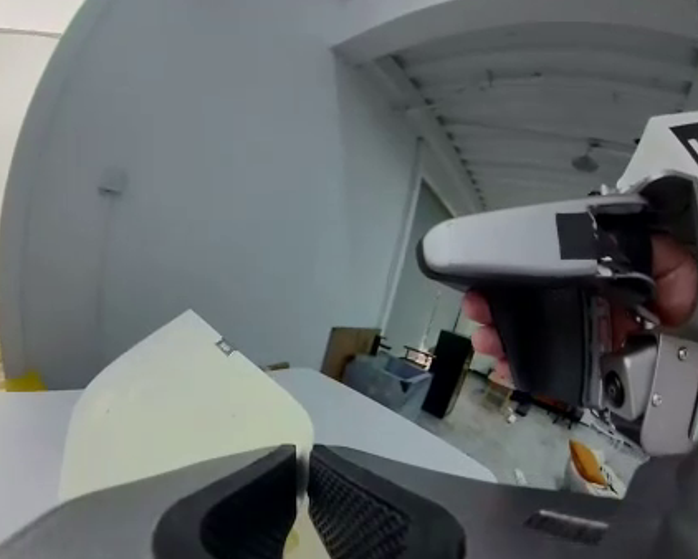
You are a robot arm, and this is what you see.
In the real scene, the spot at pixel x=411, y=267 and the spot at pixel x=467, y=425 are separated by 187.9 cm, point to point.
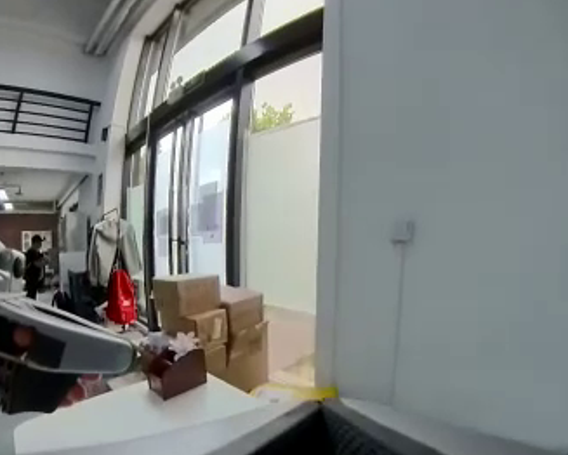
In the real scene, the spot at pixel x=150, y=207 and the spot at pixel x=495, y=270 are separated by 325.8 cm, point to point.
